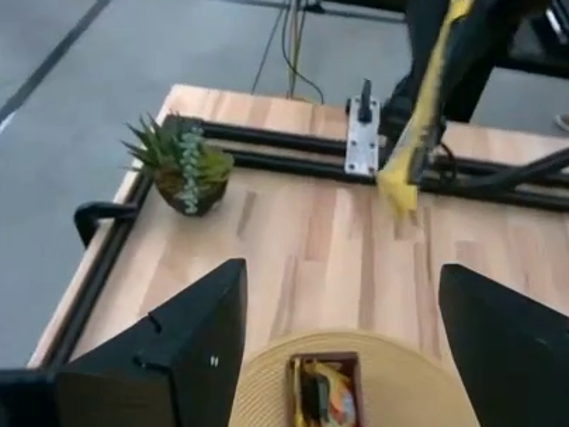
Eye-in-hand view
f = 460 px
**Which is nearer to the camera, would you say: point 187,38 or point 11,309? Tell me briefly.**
Of point 187,38 and point 11,309, the shallower in depth is point 11,309.

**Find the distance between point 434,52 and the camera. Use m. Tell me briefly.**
The distance from the camera to point 434,52 is 0.151 m.

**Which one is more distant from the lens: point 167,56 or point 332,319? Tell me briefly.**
Of the two, point 167,56 and point 332,319, the farther is point 167,56.

